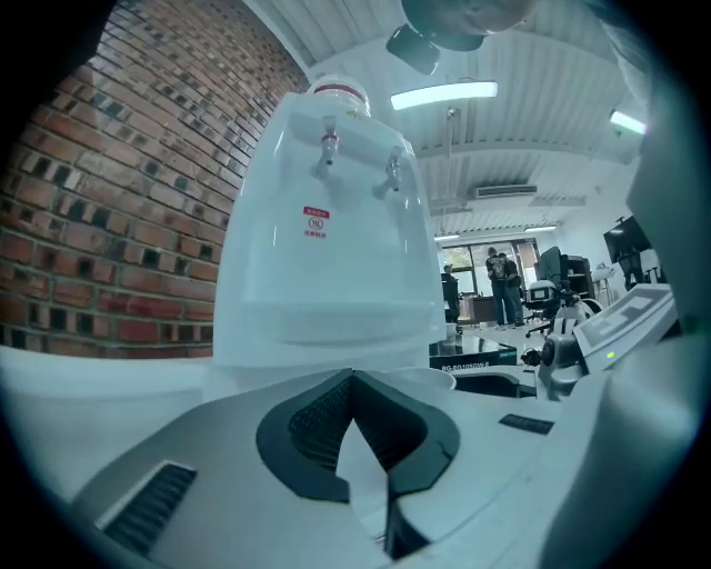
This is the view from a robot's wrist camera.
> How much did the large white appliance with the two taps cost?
Can't tell from the photo.
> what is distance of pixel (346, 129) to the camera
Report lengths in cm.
23.5
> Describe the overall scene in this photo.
A wide-angle camera looks over a gripper with dark jaws toward a white water dispenser standing near a brick wall. To the right, a bright room stretches back, with people standing near large windows, office furniture and other equipment. Long lights hang from a white ribbed ceiling.
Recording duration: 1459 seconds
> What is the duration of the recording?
1459 seconds
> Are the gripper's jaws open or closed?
The gripper's jaws look partly open, with a gap between them.
